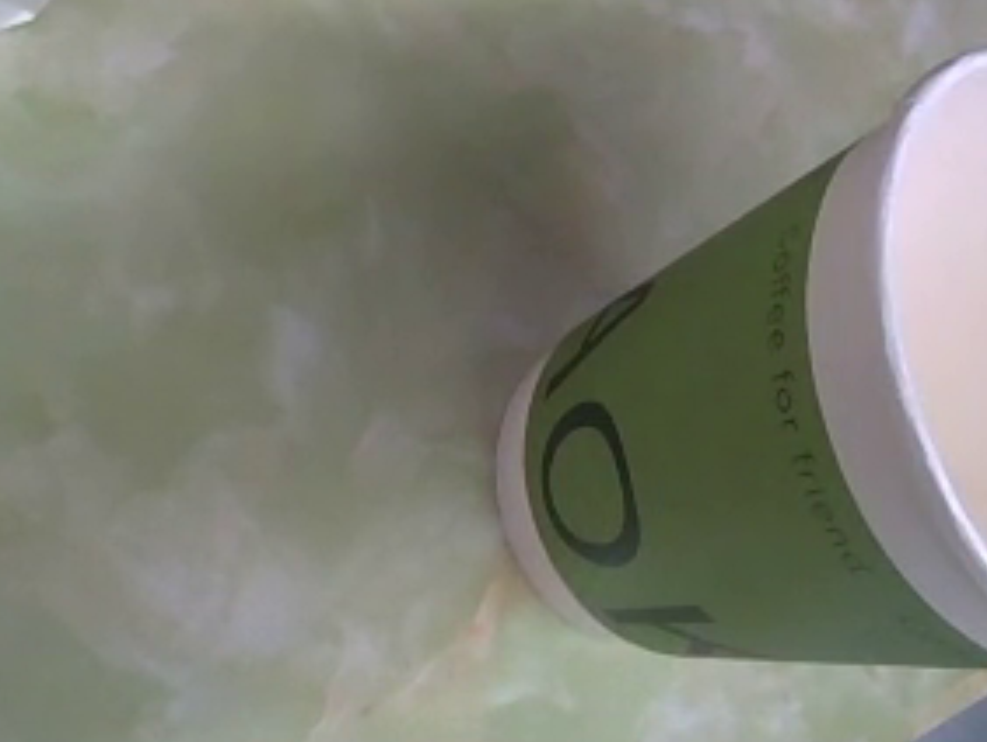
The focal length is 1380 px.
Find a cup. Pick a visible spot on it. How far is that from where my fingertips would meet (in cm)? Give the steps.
Where the fingertips would meet: pixel (533, 691), depth: about 9.5 cm
Cup: pixel (880, 404), depth: about 16.0 cm
Ahead = object depth - fingertip depth = 16.0 - 9.5 = 6.5 cm
Right of the fingertips: about 4.1 cm
Down from the fingertips: about -1.3 cm
Straight-line distance = sqrt(ahead^2 + right^2 + down^2) = sqrt(6.5^2 + 4.1^2 + (-1.3)^2) = 7.8 cm
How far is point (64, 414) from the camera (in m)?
0.216
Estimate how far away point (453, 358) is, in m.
0.257
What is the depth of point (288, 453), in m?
0.234
